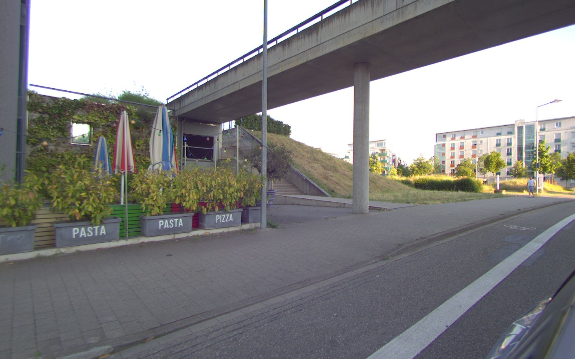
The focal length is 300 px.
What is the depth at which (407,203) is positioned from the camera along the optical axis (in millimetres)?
14296

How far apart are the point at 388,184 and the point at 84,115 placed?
24.9 m

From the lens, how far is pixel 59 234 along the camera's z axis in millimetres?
5146

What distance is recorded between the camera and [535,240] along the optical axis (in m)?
7.06

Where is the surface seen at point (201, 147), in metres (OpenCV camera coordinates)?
(-6.12, -2.03, 22.05)

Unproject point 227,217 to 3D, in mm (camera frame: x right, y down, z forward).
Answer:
(-1368, 982, 7270)

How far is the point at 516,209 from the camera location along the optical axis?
12.8 metres

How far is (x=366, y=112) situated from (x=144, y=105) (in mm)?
14361

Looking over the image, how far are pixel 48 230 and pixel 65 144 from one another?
1371 cm

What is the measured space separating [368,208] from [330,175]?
33.7ft

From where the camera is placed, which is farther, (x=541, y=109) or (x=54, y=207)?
(x=541, y=109)

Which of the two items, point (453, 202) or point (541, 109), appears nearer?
point (453, 202)

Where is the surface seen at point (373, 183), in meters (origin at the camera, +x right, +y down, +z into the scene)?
(8.00, 0.64, 26.38)

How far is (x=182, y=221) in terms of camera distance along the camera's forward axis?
257 inches

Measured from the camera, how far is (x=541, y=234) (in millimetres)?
7652

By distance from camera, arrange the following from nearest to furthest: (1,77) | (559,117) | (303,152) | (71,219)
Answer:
(71,219) → (1,77) → (303,152) → (559,117)

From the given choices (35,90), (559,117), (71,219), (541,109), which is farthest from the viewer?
(559,117)

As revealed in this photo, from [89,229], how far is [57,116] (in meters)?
14.3

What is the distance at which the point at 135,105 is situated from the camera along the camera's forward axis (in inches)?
846

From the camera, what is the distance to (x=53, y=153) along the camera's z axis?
1599 cm

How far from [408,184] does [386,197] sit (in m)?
15.5

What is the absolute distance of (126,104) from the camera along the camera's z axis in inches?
833

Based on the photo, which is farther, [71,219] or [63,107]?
[63,107]
